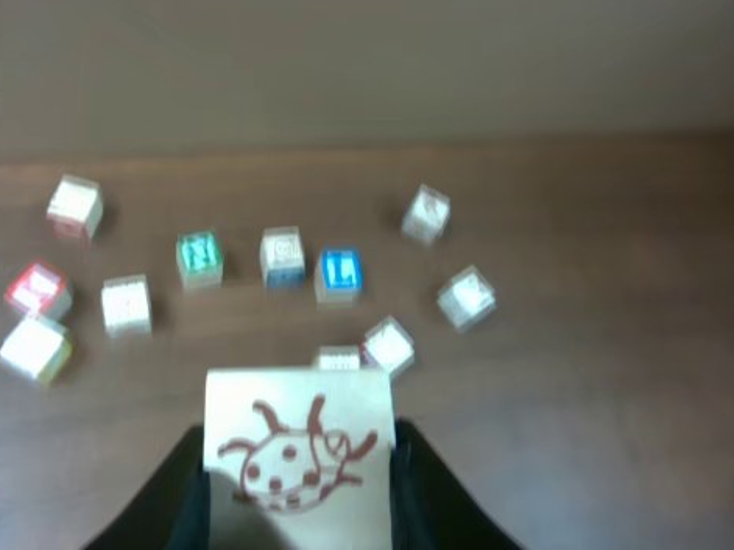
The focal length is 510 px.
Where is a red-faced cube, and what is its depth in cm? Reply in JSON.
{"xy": [38, 295], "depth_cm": 35.4}
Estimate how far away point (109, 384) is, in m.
0.36
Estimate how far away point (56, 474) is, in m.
0.33
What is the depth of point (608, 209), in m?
0.54
